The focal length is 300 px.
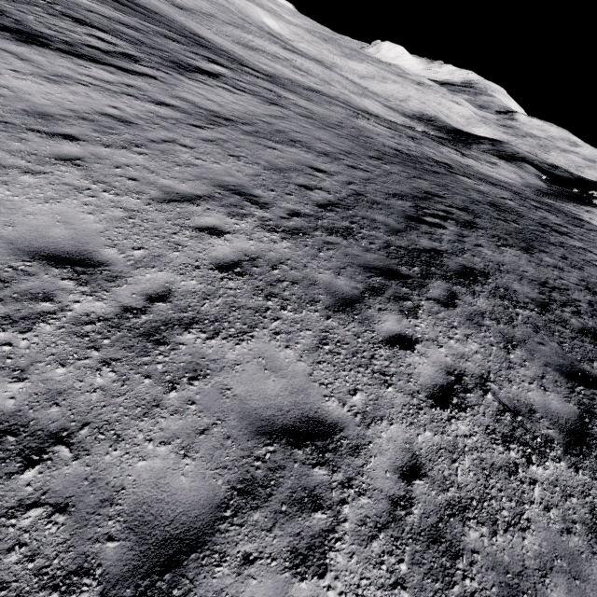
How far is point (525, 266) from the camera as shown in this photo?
9.47m

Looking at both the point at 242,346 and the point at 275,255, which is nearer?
the point at 242,346

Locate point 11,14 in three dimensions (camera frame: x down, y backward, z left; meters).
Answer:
(-10.73, -11.28, 10.84)

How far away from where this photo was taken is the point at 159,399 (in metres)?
3.43

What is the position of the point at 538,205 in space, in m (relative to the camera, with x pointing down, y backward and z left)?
(-5.93, -19.06, -15.34)

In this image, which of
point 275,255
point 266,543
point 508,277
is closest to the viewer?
point 266,543

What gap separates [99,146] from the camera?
674 cm

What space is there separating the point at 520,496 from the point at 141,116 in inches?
468

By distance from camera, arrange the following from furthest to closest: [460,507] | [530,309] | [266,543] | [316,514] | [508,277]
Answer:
[508,277] → [530,309] → [460,507] → [316,514] → [266,543]

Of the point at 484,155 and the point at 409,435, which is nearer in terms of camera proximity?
the point at 409,435

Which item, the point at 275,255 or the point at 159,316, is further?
the point at 275,255

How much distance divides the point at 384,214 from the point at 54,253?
8.17m

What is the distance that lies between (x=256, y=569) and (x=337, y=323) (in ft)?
10.7

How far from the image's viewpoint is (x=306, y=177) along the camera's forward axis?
9531 millimetres

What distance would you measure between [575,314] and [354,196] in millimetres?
6918

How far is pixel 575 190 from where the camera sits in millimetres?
38469

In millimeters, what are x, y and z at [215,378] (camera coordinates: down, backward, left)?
(1019, -3814, 1055)

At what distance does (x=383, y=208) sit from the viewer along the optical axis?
961 cm

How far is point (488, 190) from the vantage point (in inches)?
669

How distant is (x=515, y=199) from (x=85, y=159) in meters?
21.2

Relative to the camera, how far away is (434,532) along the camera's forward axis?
128 inches

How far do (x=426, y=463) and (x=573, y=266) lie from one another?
38.8ft

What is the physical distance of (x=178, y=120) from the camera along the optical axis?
947 centimetres
